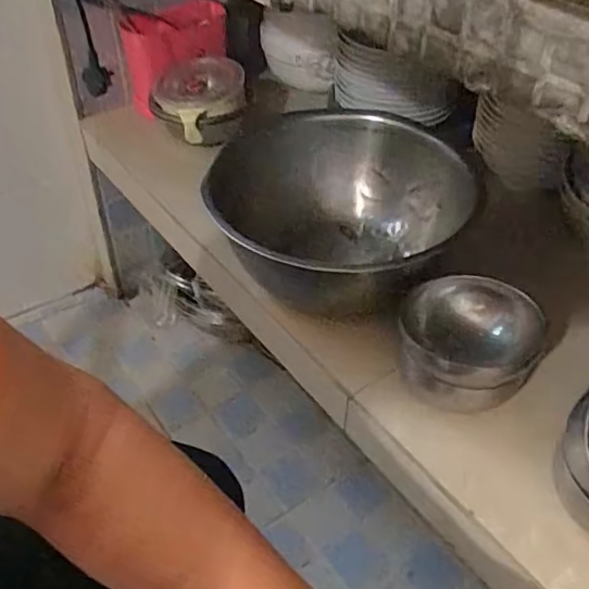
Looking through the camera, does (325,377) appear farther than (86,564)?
Yes

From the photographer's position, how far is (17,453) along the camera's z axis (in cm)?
34.5

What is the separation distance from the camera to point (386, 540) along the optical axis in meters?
0.881

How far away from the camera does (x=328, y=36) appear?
34.25 inches

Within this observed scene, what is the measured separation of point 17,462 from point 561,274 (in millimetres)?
585

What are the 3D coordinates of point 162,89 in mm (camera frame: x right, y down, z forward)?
(-193, -300, 911)

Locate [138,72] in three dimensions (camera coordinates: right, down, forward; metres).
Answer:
(-0.234, -0.334, 0.934)

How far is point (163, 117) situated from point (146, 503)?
26.02 inches

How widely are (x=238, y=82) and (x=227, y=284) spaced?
34.7 cm

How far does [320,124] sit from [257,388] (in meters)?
0.479

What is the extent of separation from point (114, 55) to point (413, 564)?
842mm

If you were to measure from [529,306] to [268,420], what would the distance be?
57.0 cm

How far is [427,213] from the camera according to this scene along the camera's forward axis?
697mm

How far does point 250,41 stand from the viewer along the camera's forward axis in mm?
998

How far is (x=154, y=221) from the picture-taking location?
84.7 centimetres

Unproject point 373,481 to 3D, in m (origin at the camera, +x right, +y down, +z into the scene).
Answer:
(0.116, 0.277, 0.918)

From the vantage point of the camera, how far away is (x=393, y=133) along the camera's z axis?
0.706m

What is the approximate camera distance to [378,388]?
0.577 m

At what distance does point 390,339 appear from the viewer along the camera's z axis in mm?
576

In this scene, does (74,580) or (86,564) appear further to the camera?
(74,580)

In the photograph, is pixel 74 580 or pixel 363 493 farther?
pixel 363 493

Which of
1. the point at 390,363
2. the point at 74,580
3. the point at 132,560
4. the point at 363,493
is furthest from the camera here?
the point at 363,493

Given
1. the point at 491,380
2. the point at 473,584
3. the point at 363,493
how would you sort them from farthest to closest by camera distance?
the point at 363,493
the point at 473,584
the point at 491,380
